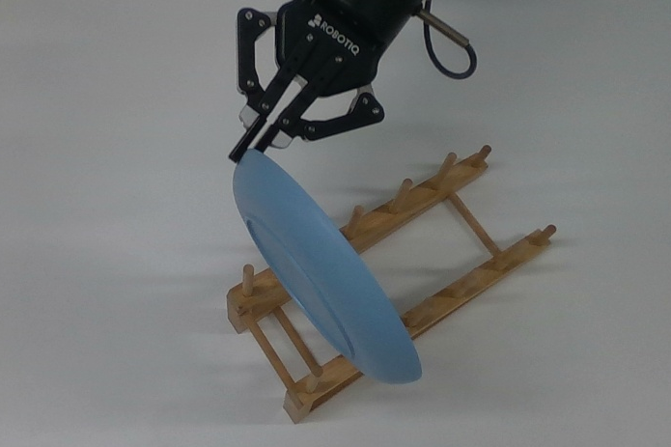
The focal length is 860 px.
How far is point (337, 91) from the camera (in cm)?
60.7
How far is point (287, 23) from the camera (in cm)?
60.5
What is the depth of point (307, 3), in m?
0.610
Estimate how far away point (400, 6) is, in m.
0.597
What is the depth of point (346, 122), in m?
0.603
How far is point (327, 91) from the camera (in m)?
0.605
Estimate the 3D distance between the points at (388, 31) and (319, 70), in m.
0.056
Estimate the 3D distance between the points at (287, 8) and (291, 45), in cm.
2.7
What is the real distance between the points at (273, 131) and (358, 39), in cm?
9.0
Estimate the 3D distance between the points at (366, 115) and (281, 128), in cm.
6.0
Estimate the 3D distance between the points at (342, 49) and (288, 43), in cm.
3.9
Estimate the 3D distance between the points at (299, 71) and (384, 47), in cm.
6.3
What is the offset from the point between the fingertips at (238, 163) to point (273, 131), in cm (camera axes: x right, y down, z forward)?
2.4, -2.2, -0.7
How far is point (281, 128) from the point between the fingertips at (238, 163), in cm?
3.9
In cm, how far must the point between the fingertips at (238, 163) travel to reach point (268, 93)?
5.4
